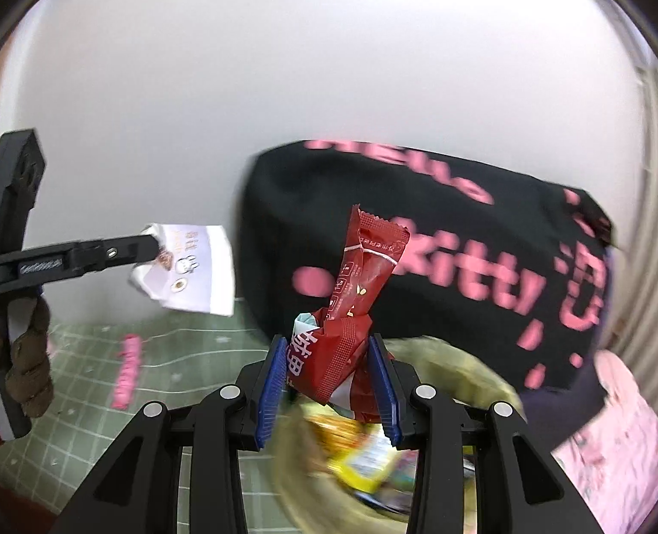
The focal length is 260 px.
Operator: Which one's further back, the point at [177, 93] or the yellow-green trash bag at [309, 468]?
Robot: It's the point at [177, 93].
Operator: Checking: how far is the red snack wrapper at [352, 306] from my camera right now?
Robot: Approximately 119 mm.
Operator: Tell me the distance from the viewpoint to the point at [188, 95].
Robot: Approximately 257 mm.
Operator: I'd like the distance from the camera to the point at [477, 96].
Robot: About 325 mm.
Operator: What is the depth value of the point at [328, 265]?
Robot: 288 mm.
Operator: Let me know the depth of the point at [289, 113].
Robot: It's about 300 mm away.
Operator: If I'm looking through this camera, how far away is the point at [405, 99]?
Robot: The point at [405, 99] sits about 314 mm away.
